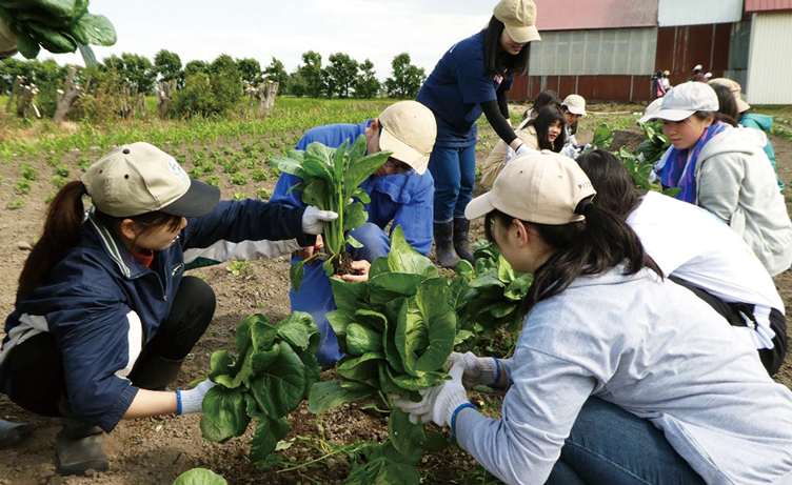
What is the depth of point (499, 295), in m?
2.154
